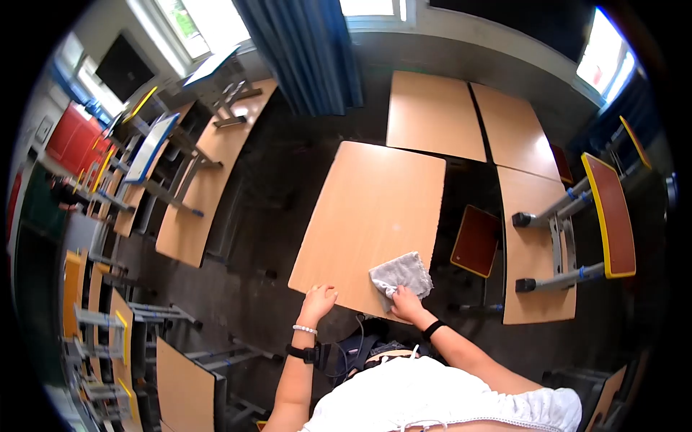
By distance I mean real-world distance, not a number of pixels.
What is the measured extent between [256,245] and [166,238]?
0.74m

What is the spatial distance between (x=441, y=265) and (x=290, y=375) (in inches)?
46.47

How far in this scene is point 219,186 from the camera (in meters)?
0.95

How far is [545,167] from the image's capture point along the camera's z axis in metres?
0.70

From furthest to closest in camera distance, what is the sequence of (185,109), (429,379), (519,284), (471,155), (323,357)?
(185,109)
(471,155)
(519,284)
(323,357)
(429,379)

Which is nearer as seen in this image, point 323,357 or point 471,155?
point 323,357

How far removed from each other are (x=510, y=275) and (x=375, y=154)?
2.308 ft

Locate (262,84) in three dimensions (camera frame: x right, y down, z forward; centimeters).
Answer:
(-51.7, -94.8, 115.0)

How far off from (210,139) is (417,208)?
119.4cm

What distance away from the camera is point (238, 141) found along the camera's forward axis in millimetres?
1033

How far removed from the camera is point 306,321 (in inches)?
17.35

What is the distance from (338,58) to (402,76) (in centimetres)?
36.8

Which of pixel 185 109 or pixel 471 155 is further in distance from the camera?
pixel 185 109

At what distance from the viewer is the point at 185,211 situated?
0.94 metres

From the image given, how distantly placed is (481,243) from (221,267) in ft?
5.87

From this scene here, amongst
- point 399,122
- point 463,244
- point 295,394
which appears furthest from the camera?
point 463,244

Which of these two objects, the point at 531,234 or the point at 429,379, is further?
the point at 531,234

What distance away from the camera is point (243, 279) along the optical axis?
153.3 cm

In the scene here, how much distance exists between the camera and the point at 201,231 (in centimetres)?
88.7

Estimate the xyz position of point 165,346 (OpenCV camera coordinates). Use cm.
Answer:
(-80.5, 53.1, 66.4)

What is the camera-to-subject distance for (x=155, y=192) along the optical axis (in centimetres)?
77.7

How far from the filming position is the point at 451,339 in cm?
41.1

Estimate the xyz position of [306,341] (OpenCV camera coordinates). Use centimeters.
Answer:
(-7.4, 23.5, 42.0)
